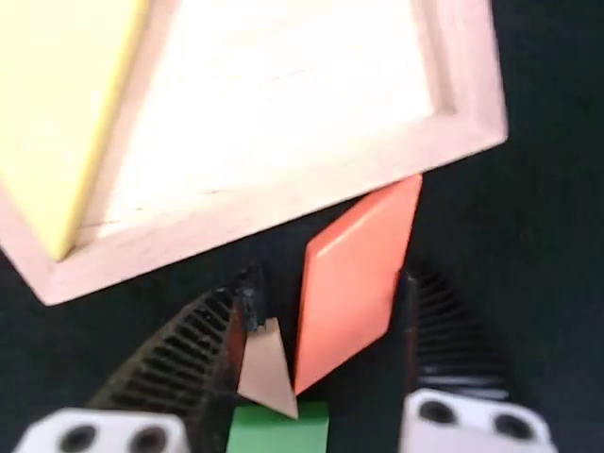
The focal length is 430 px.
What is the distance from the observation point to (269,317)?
13.0cm

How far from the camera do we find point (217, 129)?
102mm

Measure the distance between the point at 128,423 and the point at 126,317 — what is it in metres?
0.055

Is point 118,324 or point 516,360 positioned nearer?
point 118,324

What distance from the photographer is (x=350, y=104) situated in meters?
0.103

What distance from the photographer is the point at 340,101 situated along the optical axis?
0.335 feet

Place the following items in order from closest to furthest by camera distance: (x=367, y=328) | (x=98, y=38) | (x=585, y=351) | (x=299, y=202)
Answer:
(x=98, y=38), (x=299, y=202), (x=367, y=328), (x=585, y=351)

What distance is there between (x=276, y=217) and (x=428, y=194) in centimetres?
4.3

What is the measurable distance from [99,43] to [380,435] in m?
0.153

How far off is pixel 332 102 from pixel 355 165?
0.016 meters

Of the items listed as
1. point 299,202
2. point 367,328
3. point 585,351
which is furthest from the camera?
point 585,351

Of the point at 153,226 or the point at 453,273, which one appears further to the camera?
the point at 453,273

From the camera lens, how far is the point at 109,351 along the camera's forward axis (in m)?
0.129

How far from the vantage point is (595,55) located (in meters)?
0.107

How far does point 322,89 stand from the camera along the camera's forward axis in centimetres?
10.1

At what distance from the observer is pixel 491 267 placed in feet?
0.431

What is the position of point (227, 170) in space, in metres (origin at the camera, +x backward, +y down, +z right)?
(-0.107, -0.012, -0.017)

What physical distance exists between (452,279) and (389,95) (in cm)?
6.2

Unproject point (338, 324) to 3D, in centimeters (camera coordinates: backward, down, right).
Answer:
(-12.6, 3.1, 1.2)

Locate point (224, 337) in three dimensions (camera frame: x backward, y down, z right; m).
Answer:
(-0.098, 0.027, -0.016)

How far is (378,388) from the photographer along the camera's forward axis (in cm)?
14.8
